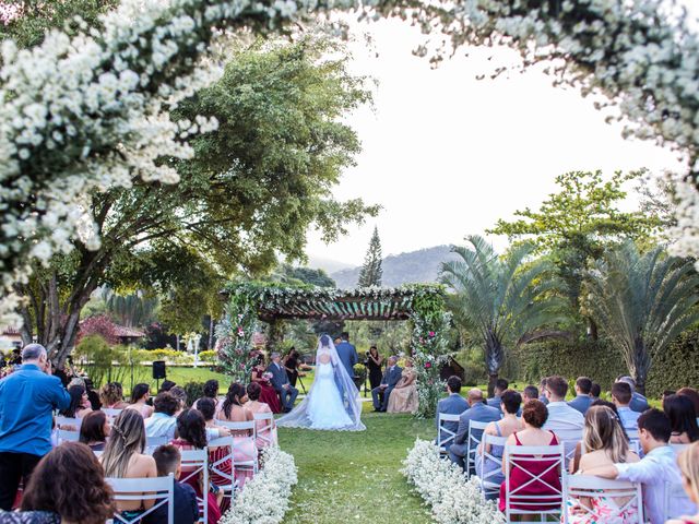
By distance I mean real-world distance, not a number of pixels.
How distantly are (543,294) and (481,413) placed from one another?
1540 centimetres

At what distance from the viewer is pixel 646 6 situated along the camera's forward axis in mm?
2709

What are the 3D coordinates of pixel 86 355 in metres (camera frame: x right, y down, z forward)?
(-7.46, 2.65, 18.72)

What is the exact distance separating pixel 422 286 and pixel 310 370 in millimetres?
20046

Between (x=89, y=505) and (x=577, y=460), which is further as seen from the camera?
(x=577, y=460)

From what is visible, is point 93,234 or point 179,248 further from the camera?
point 179,248

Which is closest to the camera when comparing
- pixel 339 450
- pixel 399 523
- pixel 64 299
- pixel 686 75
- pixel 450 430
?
pixel 686 75

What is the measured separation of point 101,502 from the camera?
3031mm

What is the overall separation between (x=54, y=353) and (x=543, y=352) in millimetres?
16538

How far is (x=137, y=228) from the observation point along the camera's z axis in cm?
1681

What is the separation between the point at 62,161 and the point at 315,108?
14.5 metres

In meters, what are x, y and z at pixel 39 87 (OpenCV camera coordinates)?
(-1.29, -0.73, 2.74)

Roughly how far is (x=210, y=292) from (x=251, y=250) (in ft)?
5.73

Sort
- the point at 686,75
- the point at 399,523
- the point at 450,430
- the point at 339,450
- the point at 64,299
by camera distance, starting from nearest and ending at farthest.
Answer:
1. the point at 686,75
2. the point at 399,523
3. the point at 450,430
4. the point at 339,450
5. the point at 64,299

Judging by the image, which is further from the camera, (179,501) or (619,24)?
(179,501)

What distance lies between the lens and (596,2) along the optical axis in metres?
2.72

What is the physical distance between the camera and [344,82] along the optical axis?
19406 mm

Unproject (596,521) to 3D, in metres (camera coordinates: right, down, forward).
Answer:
(1.68, 1.76, 4.48)

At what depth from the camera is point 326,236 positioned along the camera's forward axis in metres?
20.2

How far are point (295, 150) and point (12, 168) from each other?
1265 centimetres

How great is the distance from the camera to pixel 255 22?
10.3ft

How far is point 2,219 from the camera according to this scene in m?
2.79

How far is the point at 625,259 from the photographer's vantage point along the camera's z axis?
1498cm
